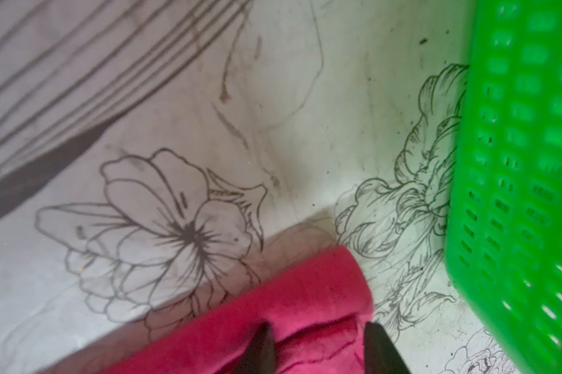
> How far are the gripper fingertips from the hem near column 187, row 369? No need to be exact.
4 cm
